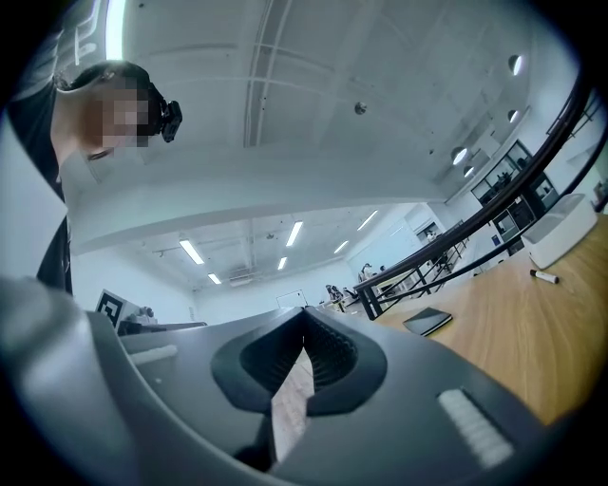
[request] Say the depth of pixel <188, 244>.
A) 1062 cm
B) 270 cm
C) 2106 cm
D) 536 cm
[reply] B) 270 cm
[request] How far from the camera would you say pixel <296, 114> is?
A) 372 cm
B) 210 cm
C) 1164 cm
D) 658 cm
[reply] B) 210 cm
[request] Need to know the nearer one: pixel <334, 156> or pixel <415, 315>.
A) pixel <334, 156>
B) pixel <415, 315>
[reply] B) pixel <415, 315>
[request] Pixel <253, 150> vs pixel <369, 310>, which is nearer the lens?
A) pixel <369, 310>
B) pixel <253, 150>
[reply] A) pixel <369, 310>
